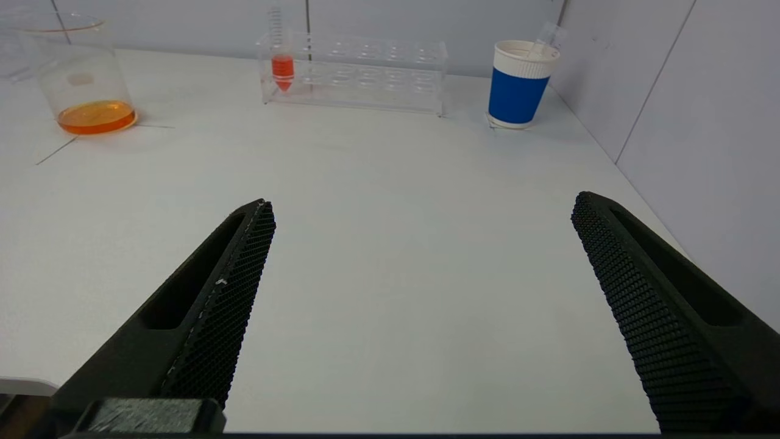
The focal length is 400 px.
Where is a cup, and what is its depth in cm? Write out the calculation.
Pixel: (521, 71)
Endpoints: (518, 129), (528, 41)
Apparent size = sqrt((528 - 518)^2 + (129 - 41)^2) = 89 px
True size ≈ 11.1 cm
Depth = focal length * true size / apparent size = 400 * 11.1 / 89 = 49.9 cm
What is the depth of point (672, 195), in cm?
36.3
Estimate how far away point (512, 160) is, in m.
0.45
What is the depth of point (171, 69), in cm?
59.2
